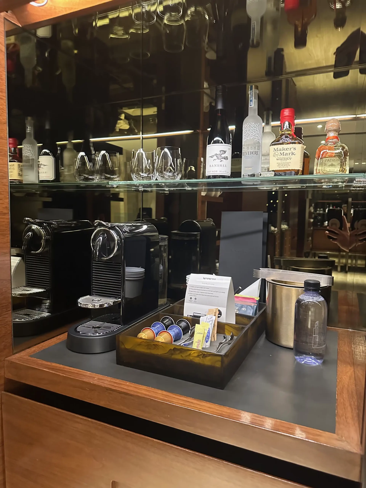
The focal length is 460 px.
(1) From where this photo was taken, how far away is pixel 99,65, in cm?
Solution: 156.9
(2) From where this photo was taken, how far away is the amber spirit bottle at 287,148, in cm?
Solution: 114.1
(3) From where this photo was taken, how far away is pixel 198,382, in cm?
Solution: 96.0
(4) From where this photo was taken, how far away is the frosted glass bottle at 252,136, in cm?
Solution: 126.0
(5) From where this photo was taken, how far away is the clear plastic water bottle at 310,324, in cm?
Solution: 105.5
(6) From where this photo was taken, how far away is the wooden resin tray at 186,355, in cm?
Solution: 96.5
